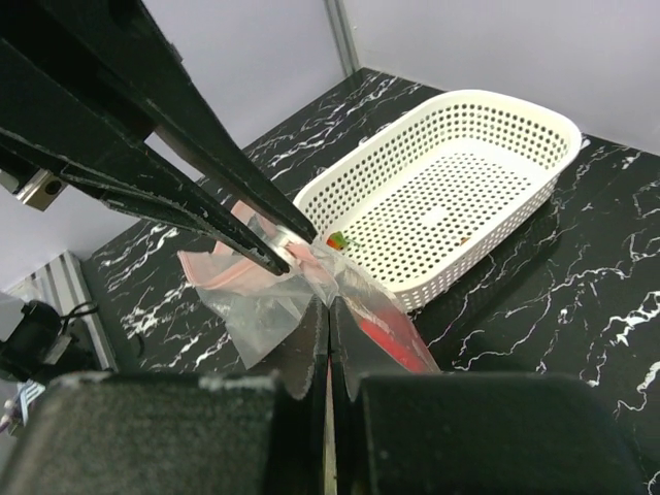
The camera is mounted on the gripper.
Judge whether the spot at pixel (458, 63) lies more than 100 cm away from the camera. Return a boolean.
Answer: false
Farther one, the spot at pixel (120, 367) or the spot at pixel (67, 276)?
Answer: That's the spot at pixel (67, 276).
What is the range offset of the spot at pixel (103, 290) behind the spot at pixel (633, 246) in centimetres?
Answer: The gap is 21.6 cm.
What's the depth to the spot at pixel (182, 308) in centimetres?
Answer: The spot at pixel (182, 308) sits about 60.1 cm away.
